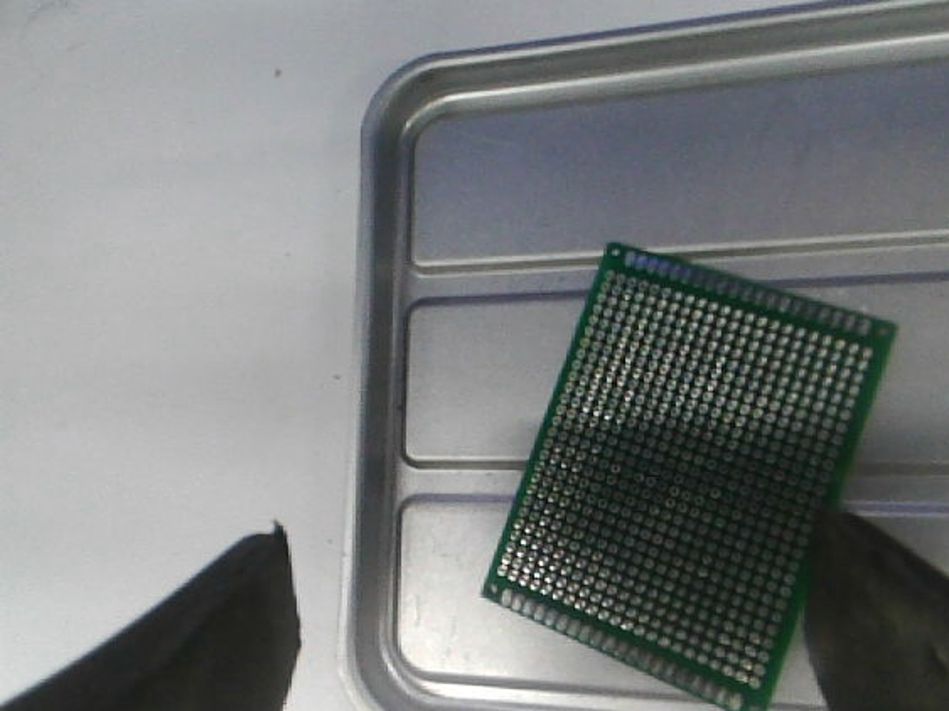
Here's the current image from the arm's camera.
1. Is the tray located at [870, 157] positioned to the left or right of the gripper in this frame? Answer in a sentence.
To line up with the tray located at [870, 157], the gripper must shift right.
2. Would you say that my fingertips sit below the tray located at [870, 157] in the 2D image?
Yes.
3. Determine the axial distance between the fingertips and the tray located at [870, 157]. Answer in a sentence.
The forward distance from the fingertips along the tool axis to the tray located at [870, 157] is 7.8 centimeters.
